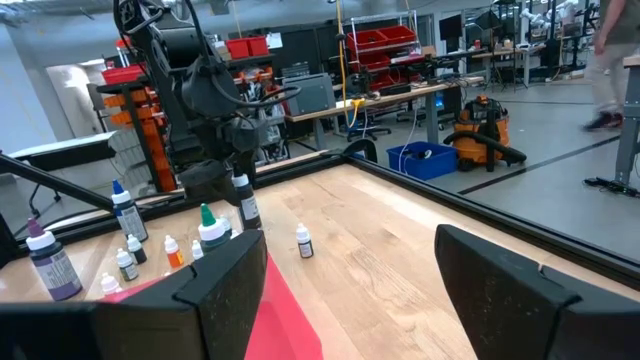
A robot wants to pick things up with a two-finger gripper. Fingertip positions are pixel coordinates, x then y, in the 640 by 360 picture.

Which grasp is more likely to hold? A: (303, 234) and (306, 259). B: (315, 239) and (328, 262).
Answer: A

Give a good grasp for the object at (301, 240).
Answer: [[292, 248], [319, 243]]

